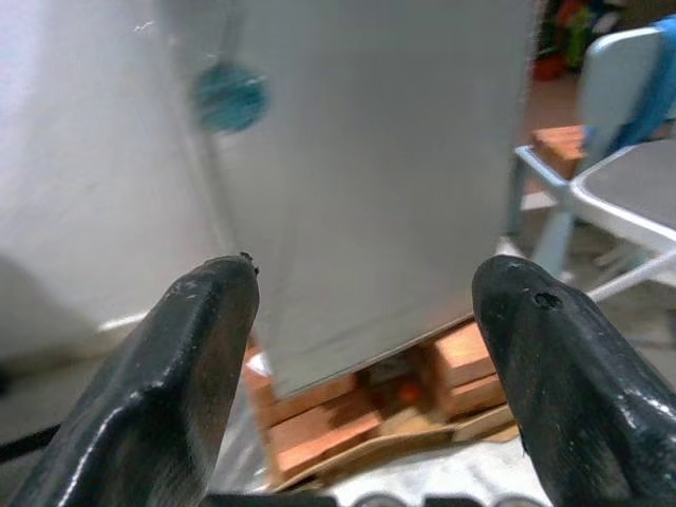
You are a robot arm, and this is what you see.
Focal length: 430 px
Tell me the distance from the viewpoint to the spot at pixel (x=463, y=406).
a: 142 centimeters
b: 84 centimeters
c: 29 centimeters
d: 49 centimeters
b
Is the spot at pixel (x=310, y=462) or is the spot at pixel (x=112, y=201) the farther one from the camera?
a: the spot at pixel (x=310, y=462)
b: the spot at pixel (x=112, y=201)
b
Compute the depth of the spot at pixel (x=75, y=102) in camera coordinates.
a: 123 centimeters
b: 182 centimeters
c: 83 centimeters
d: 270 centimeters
c
